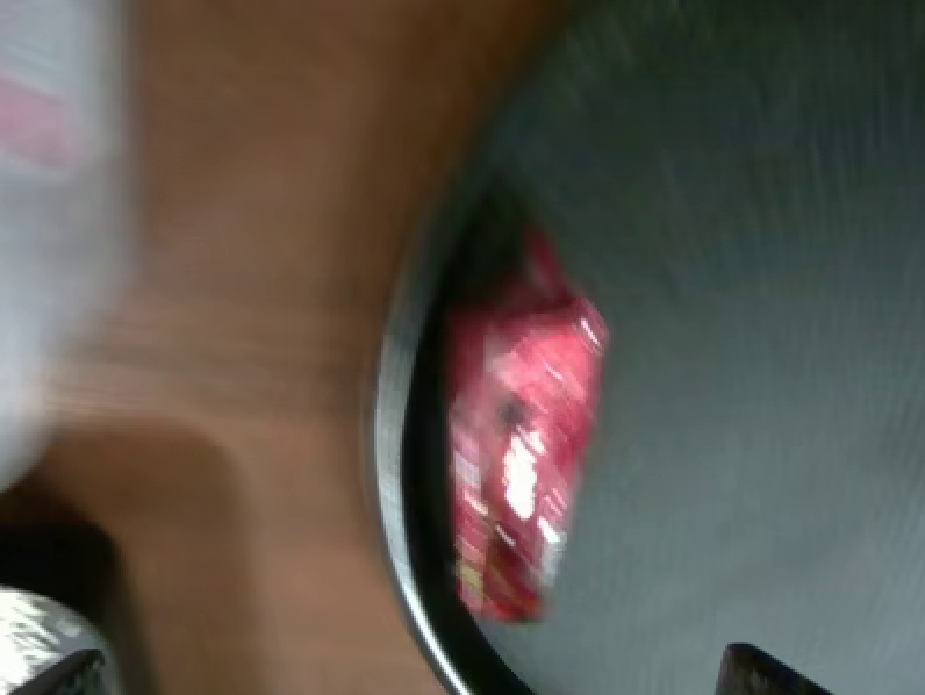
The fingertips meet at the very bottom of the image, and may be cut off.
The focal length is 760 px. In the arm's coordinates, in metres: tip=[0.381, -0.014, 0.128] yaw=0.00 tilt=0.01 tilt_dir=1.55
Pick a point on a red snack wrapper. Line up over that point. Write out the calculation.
Red snack wrapper: at (528, 340)
Where the gripper would land: (419, 345)
Gap right in the picture ≈ 0.026 m
Gap up in the picture ≈ 0.011 m
Picture right, in the arm's axes = (cos(yaw), sin(yaw)) = (cos(0.00), sin(0.00)) = (1.000, 0.000)
Picture up, in the arm's axes = (-sin(yaw), cos(yaw)) = (0.000, 1.000)
Move = gap right · picture right + gap up · picture up = 0.026 · (1.000, 0.000) + 0.011 · (0.000, 1.000) = (0.026, 0.011) m
Goal = tip + move = (0.381, -0.014) + (0.026, 0.011) = (0.407, -0.003) m
Distance to move = √(0.026² + 0.011²) = 0.028 m
Lined up already (within 0.02 m)? 0.028 ≥ 0.02, so no
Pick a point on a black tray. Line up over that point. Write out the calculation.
Black tray: at (840, 184)
Where the gripper would land: (419, 345)
Gap right in the picture ≈ 0.111 m
Gap up in the picture ≈ 0.043 m
Picture right, in the arm's axes = (cos(yaw), sin(yaw)) = (cos(0.00), sin(0.00)) = (1.000, 0.000)
Picture up, in the arm's axes = (-sin(yaw), cos(yaw)) = (0.000, 1.000)
Move = gap right · picture right + gap up · picture up = 0.111 · (1.000, 0.000) + 0.043 · (0.000, 1.000) = (0.111, 0.043) m
Goal = tip + move = (0.381, -0.014) + (0.111, 0.043) = (0.492, 0.029) m
Distance to move = √(0.111² + 0.043²) = 0.119 m
Lined up already (within 0.02 m)? 0.119 ≥ 0.02, so no
